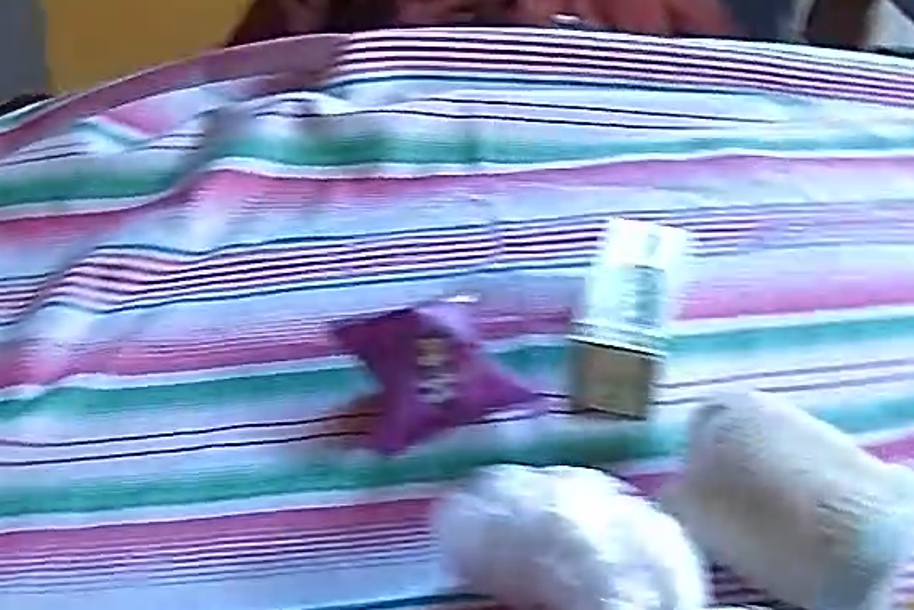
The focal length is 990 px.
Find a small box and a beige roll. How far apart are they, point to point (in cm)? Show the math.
Small box: at (635, 320), depth ≈ 31.9 cm
Beige roll: at (796, 504), depth ≈ 25.7 cm
Difference across the image ≈ 6.8 cm
Depth difference = 31.9 - 25.7 = 6.2 cm
Straight-line distance = √(difference across the image² + depth difference²) = √(6.8² + 6.2²) = 9.2 cm
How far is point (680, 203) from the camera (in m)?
0.417
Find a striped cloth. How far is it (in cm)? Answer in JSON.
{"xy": [50, 570], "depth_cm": 26.7}
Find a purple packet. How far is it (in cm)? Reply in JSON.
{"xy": [435, 368], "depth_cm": 30.0}
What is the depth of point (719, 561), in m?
0.280
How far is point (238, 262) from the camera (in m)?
0.375
